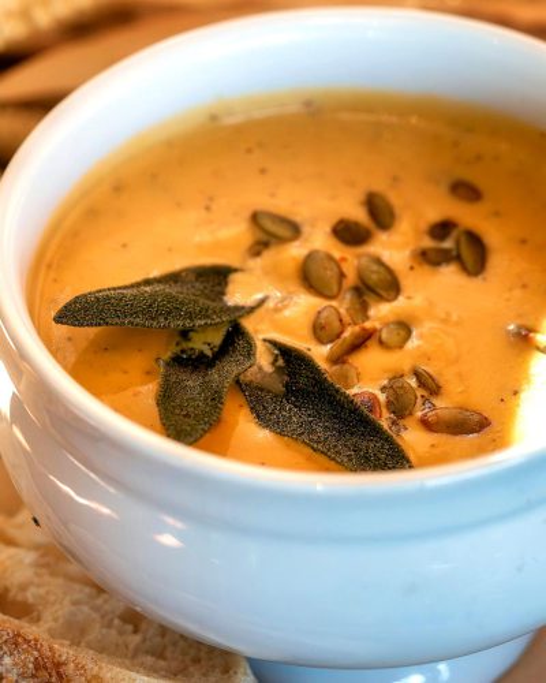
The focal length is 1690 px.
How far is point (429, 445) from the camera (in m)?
0.315
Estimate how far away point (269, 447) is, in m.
0.310
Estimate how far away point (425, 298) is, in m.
0.354
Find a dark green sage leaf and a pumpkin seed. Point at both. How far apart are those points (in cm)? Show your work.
Dark green sage leaf: at (160, 301), depth ≈ 32.8 cm
Pumpkin seed: at (455, 421), depth ≈ 31.9 cm
Difference in the image plane ≈ 6.1 cm
Depth difference = 32.8 − 31.9 = 0.9 cm
Total distance = √(difference in the image plane² + depth difference²) = √(6.1² + 0.9²) = 6.2 cm
